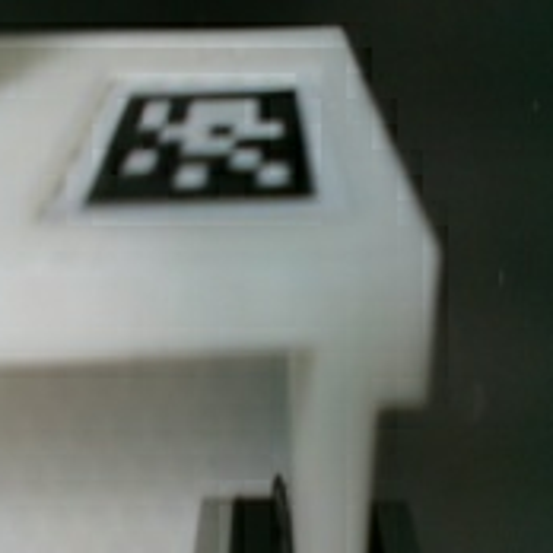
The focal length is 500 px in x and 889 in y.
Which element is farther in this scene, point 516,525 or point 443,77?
point 516,525

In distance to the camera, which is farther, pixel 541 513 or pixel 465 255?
pixel 541 513

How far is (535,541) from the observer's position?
16.8 centimetres

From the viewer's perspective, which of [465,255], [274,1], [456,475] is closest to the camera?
[274,1]

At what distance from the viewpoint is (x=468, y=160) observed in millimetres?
127

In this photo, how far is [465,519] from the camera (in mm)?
164

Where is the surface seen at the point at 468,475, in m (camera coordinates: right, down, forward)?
(0.060, 0.035, 0.158)

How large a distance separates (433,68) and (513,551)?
0.102 m

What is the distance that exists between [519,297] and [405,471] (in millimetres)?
45

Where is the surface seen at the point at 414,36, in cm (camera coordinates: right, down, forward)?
(3.2, -3.2, 11.8)

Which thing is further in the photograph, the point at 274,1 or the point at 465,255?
the point at 465,255

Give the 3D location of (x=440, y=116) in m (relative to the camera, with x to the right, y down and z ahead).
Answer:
(0.040, -0.022, 0.123)

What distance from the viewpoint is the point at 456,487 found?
160 millimetres

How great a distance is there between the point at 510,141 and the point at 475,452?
0.058 meters

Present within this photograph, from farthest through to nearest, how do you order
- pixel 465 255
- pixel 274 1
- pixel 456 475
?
pixel 456 475
pixel 465 255
pixel 274 1

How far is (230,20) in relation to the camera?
116 millimetres

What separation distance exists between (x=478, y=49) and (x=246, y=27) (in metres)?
0.055

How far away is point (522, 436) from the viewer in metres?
0.154

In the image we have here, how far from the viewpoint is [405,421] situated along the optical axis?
15.1 centimetres

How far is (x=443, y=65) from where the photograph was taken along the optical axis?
0.393 ft

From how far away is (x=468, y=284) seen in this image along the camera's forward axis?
0.138 m
